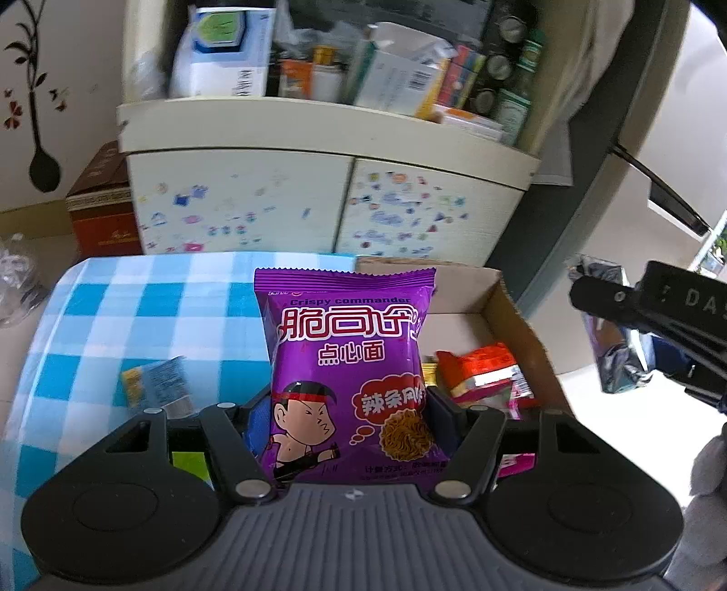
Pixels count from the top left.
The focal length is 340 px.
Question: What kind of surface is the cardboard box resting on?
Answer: A blue and white checked cloth

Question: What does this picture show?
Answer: A black gripper holds a purple snack packet in front of an open cardboard box, with a cluttered cream shelf unit behind.

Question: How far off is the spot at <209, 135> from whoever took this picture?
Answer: The spot at <209, 135> sits 29.8 centimetres from the camera.

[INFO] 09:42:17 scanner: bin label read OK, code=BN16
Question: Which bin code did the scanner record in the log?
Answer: The scanner recorded the bin code BN16.

